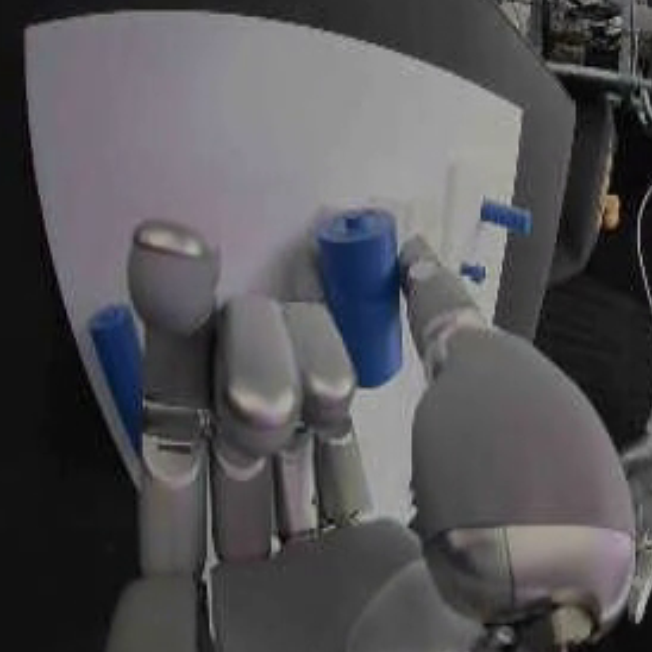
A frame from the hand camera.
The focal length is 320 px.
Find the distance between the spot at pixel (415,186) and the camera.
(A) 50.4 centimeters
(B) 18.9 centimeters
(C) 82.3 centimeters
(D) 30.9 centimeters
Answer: B
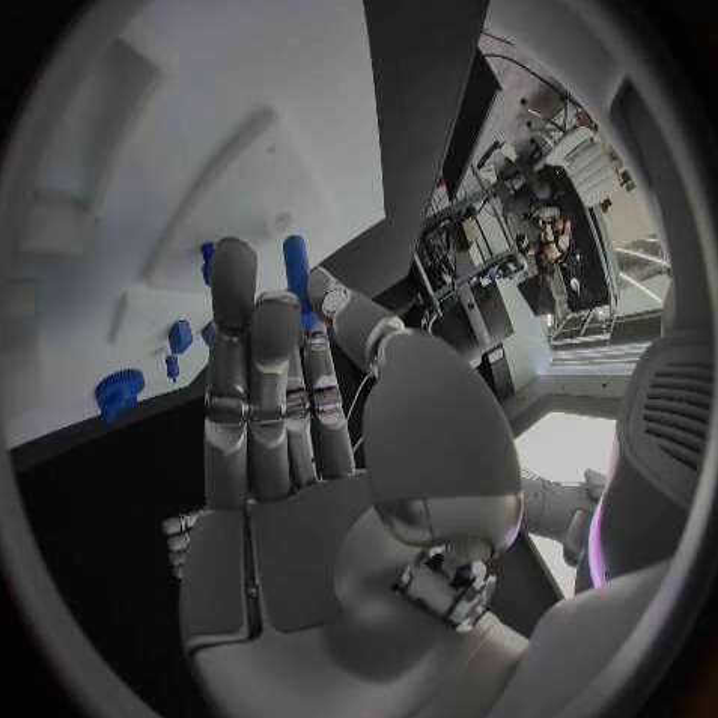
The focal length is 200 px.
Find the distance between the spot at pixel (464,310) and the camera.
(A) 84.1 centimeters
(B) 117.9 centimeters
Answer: B
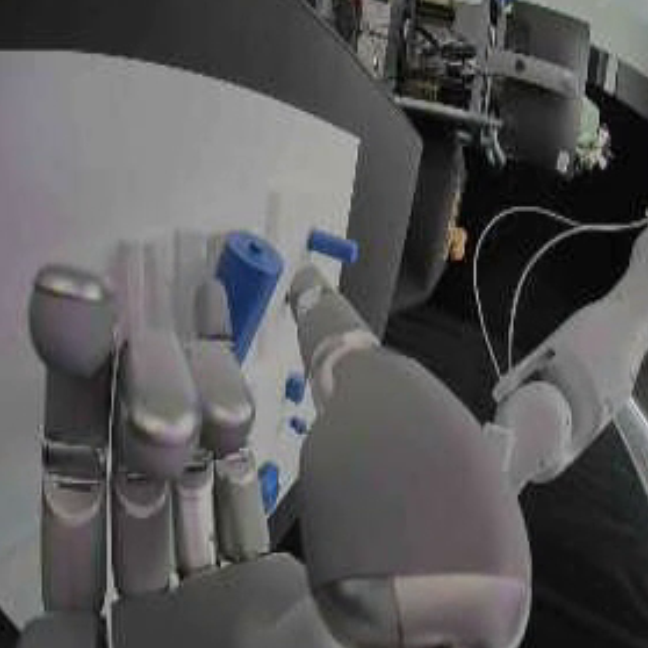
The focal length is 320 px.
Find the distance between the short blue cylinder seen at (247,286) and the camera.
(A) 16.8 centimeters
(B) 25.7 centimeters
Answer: A
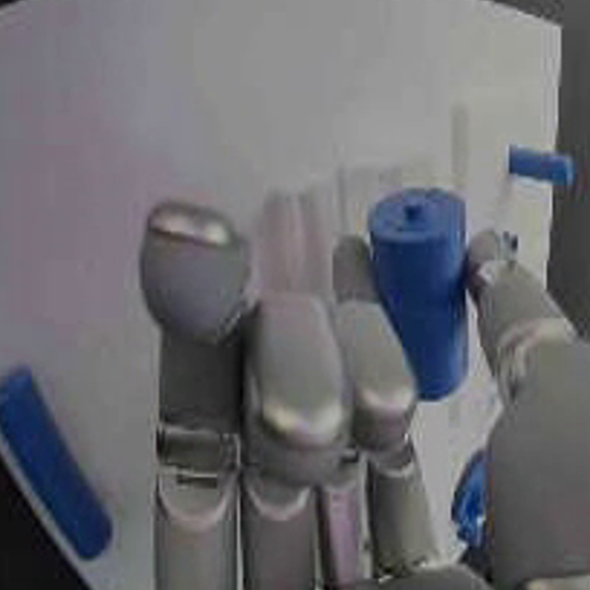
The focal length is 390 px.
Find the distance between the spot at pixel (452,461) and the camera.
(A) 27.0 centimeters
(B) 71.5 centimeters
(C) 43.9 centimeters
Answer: A
